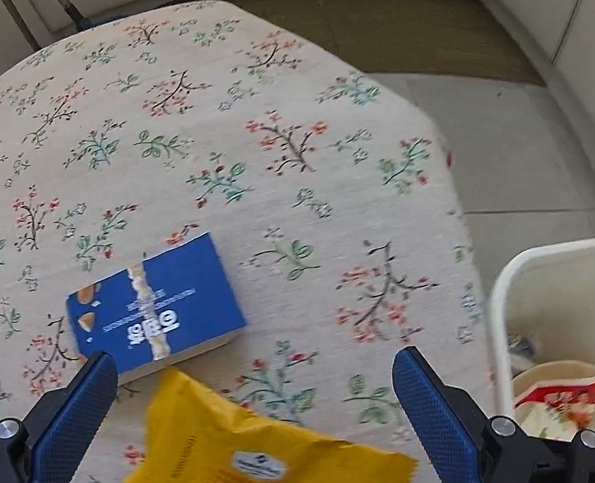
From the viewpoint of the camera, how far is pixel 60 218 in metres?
0.214

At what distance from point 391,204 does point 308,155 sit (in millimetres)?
60

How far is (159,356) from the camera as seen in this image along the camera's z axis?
0.153m

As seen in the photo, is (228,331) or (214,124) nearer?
(228,331)

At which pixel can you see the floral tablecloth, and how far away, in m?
(176, 136), 0.234 m

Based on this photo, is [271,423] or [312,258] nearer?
[271,423]

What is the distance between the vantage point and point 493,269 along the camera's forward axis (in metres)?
0.453

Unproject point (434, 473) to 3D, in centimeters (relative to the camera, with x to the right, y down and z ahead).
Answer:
(7.2, 11.2, 13.9)

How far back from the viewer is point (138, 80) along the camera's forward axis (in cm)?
26.2

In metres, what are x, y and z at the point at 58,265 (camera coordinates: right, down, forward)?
(-0.159, 0.015, 0.199)

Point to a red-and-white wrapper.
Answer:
(556,395)

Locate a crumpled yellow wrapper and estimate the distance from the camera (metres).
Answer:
(268, 475), 0.134 metres

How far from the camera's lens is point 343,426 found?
154 millimetres

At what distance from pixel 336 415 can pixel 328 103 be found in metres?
0.205

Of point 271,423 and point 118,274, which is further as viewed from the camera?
point 118,274

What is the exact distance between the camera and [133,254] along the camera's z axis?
19.8cm

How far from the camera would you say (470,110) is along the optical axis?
1.891 ft

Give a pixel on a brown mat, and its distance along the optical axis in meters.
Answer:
(378, 26), 0.692 meters

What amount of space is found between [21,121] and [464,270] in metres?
0.393

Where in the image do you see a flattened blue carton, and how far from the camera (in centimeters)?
[156, 303], 16.5 centimeters

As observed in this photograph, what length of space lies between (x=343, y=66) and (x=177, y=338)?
24.4 centimetres

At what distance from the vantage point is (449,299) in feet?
0.581
